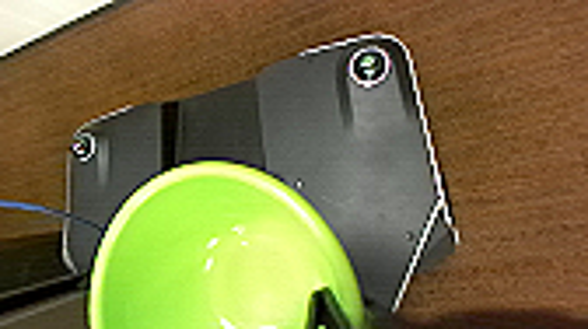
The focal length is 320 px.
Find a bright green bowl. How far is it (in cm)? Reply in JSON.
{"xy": [218, 253], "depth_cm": 17.1}
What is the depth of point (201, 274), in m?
0.168
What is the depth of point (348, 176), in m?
0.428
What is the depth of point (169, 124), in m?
0.580
